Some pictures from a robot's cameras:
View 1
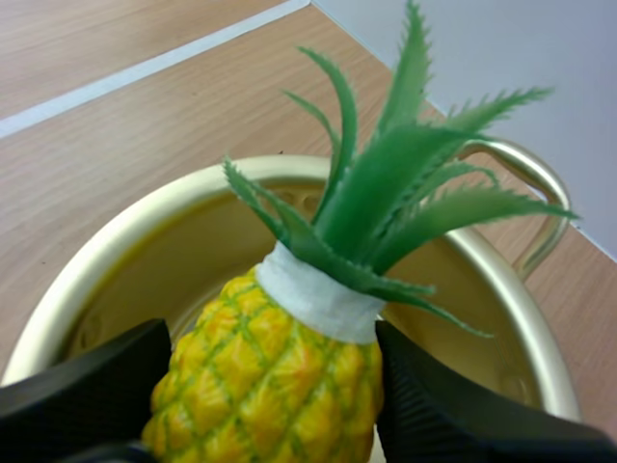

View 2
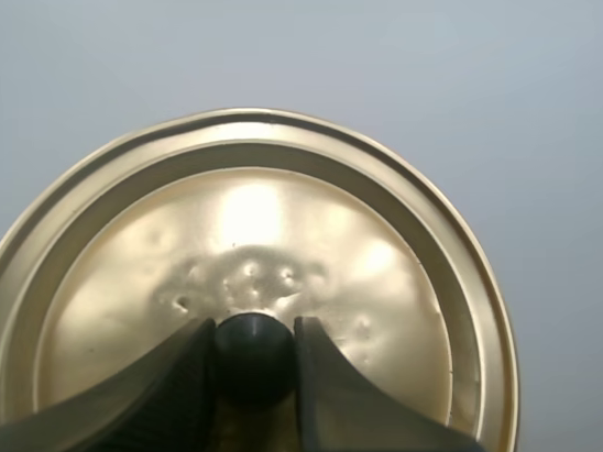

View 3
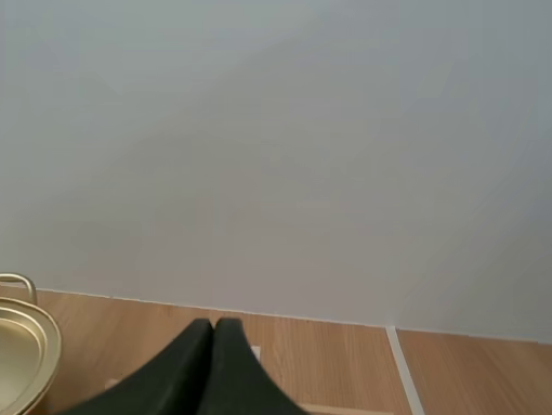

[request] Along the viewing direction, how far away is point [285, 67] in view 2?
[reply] 31.9 centimetres
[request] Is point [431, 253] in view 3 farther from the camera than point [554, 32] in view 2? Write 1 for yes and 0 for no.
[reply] 1
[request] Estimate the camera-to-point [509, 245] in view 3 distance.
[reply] 46.0 centimetres
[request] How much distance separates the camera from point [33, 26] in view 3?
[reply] 37.5 centimetres
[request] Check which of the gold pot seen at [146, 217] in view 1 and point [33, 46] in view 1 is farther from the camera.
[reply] point [33, 46] in view 1
